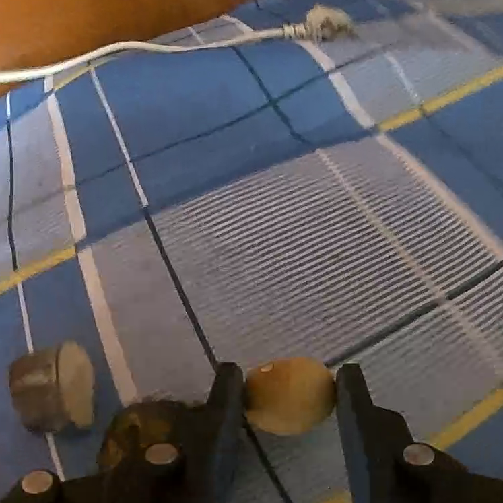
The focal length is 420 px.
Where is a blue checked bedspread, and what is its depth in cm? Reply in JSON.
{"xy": [357, 228], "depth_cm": 18.6}
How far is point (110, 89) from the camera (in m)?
0.239
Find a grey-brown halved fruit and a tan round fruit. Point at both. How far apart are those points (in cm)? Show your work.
Grey-brown halved fruit: pixel (54, 389), depth ≈ 11.8 cm
Tan round fruit: pixel (291, 396), depth ≈ 12.0 cm
Difference in the image plane ≈ 7.9 cm
Depth difference = 12.0 − 11.8 = 0.2 cm
Distance = √(difference in the image plane² + depth difference²) = √(7.9² + 0.2²) = 7.9 cm
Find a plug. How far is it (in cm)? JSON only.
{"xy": [323, 22], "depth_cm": 26.7}
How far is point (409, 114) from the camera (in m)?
0.229
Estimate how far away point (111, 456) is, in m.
0.112
